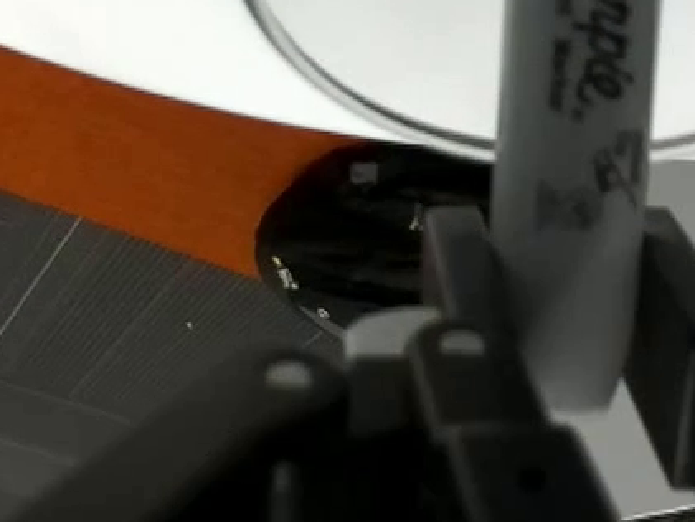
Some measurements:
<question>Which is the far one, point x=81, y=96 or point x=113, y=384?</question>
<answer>Comparing point x=113, y=384 and point x=81, y=96, the more distant object is point x=113, y=384.</answer>
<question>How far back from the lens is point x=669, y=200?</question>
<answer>From the viewpoint of this photo, point x=669, y=200 is 120 cm away.</answer>
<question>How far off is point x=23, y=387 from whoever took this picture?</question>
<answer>The range from the camera to point x=23, y=387 is 235 cm.</answer>
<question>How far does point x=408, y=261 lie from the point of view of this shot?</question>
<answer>The camera sees point x=408, y=261 at a depth of 148 cm.</answer>
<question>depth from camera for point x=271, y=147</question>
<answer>From where the picture was taken, point x=271, y=147 is about 160 cm away.</answer>
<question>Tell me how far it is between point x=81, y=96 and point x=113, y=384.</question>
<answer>As the crow flies, point x=81, y=96 to point x=113, y=384 is 87 cm.</answer>
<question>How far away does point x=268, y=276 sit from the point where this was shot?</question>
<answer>The camera is separated from point x=268, y=276 by 162 cm.</answer>
